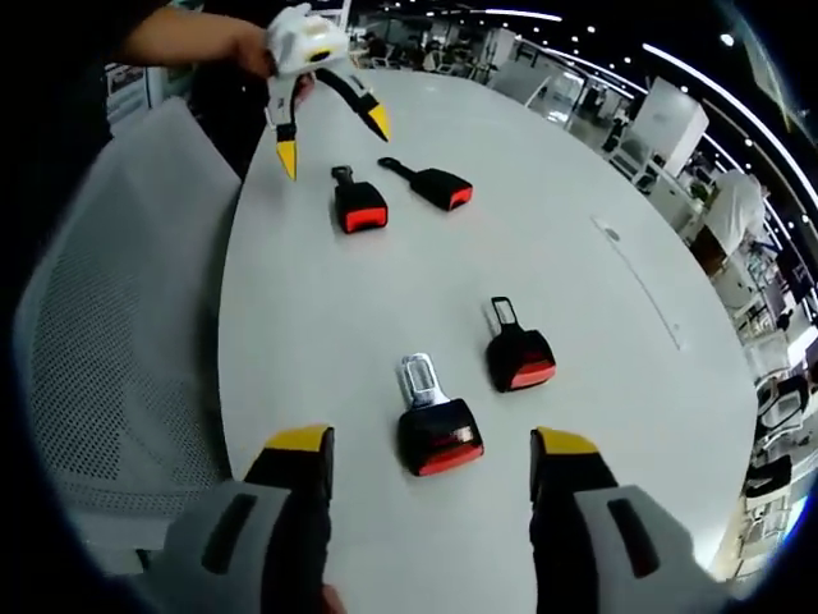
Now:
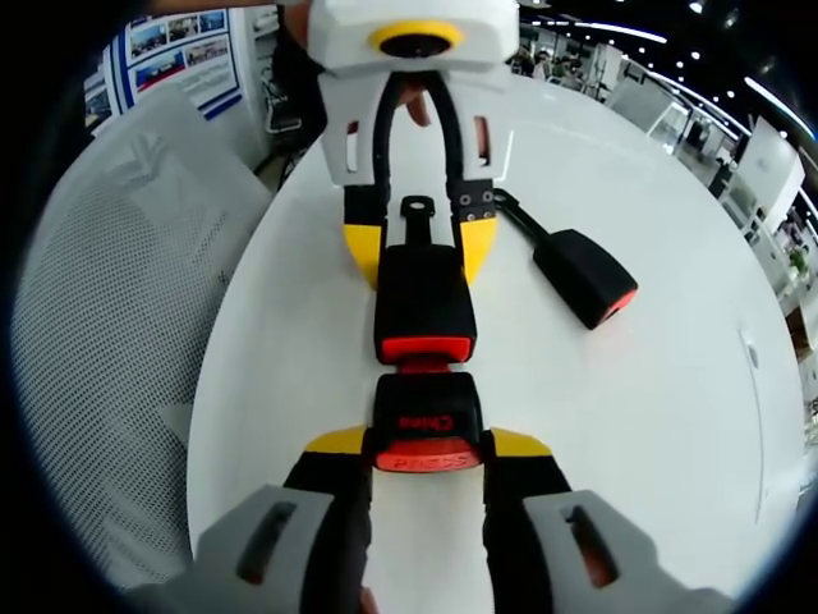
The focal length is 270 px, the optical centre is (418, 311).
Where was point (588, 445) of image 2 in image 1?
[460, 258]
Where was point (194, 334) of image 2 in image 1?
[207, 261]
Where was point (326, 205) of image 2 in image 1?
[282, 179]
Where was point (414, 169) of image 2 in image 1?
[333, 154]
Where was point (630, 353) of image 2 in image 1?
[479, 222]
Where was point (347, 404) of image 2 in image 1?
[324, 256]
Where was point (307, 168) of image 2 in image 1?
[259, 161]
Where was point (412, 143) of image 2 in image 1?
[327, 139]
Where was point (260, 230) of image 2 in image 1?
[241, 198]
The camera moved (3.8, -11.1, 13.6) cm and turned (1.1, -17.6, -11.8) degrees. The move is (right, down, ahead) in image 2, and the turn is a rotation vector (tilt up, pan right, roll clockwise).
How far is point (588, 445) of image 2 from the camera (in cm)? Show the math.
Same point in image 1: (460, 258)
Lens distortion: too large to triangulate
Estimated depth ≈ 12.1 cm
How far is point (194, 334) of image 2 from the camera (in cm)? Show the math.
Same point in image 1: (207, 261)
Lens distortion: too large to triangulate
Estimated depth ≈ 16.3 cm
